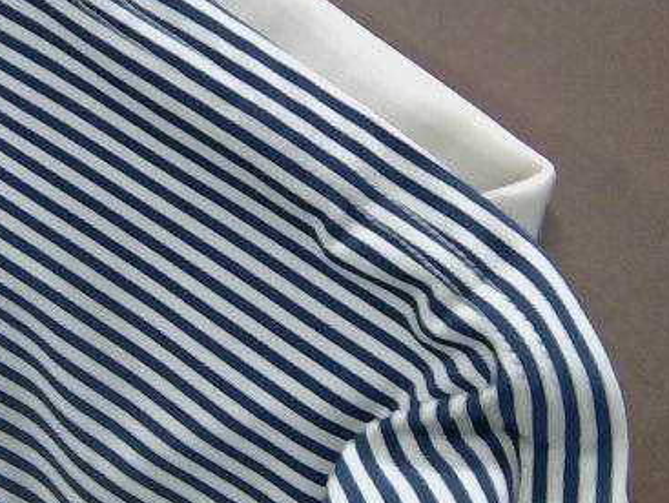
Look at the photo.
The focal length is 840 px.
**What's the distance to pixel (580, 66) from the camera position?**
21.9cm

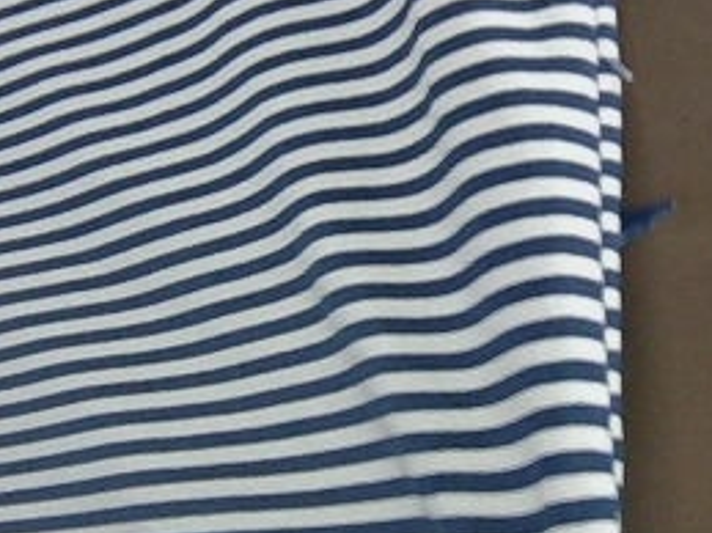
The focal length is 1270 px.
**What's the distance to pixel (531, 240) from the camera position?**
25.0cm

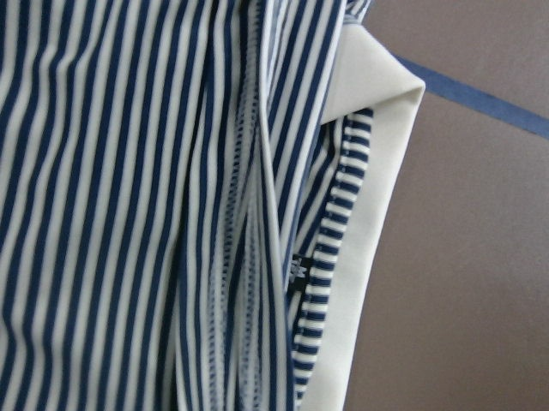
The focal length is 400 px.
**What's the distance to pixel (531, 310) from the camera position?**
21.2cm

